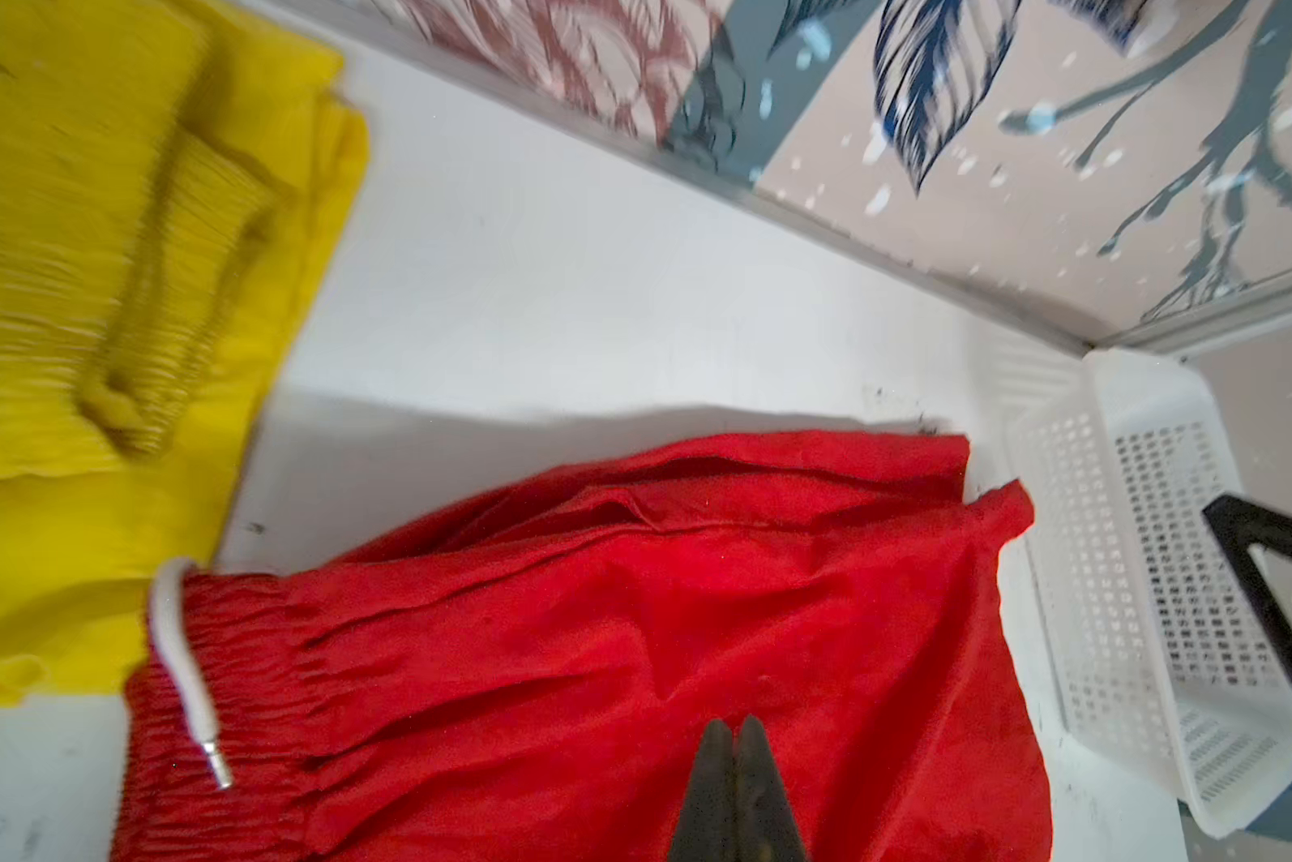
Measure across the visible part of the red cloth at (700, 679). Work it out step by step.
Real size ~ 52.6 cm
Edge pixels: (132, 679), (1015, 679)
Size in the image = 1015 - 132 = 883 px
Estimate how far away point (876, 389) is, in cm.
47.1
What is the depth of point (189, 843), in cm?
17.7
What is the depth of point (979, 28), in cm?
36.4
